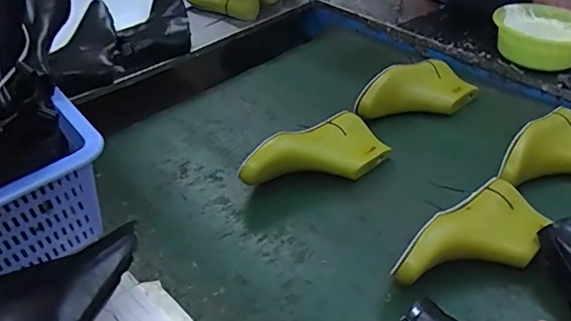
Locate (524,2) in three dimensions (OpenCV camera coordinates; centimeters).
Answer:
(49.5, -32.7, 101.6)

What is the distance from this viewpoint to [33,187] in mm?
513

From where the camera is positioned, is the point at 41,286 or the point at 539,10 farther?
the point at 539,10

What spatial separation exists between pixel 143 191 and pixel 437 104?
1.709 ft

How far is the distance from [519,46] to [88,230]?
809mm

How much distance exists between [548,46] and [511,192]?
0.408 m

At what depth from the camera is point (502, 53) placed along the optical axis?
0.980m

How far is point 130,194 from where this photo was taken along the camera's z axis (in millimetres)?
775

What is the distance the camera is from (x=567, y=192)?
73.1 centimetres

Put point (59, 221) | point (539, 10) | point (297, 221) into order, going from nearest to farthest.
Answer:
point (59, 221) → point (297, 221) → point (539, 10)

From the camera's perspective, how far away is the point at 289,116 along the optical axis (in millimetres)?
939

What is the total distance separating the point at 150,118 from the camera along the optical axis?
3.137ft

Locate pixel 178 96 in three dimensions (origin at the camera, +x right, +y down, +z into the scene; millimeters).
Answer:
(-226, -137, 1087)

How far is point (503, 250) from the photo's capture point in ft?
1.953

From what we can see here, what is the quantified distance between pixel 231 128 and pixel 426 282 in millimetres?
447

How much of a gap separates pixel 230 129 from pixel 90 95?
287 mm

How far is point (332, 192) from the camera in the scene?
750 millimetres

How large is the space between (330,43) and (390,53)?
0.468 feet

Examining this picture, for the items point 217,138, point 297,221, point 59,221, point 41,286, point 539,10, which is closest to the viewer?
point 41,286

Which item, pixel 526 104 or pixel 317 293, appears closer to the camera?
pixel 317 293

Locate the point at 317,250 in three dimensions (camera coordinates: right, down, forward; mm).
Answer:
(43, 120, 670)

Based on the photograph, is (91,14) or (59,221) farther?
(91,14)

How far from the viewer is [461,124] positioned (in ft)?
2.904
